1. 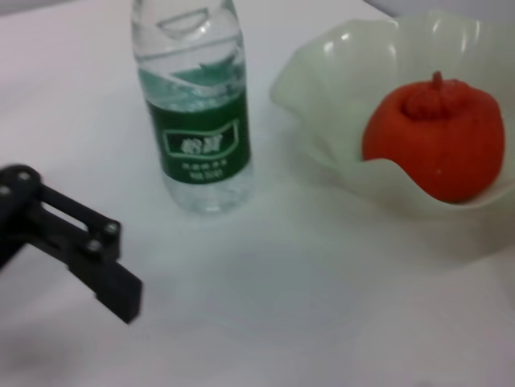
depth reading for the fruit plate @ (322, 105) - 0.361 m
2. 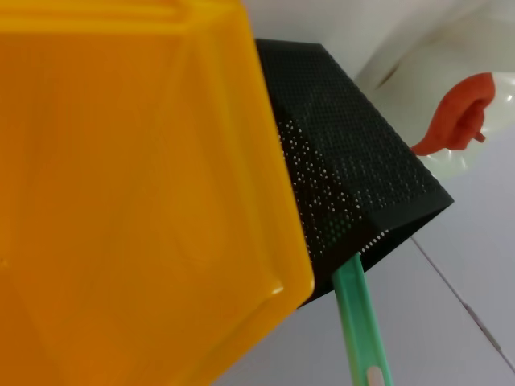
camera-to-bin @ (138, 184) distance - 0.149 m
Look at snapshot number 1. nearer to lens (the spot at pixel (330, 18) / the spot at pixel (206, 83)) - the spot at pixel (206, 83)
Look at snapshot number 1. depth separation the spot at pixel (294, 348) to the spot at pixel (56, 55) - 0.247 m
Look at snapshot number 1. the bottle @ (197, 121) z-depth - 0.266 m
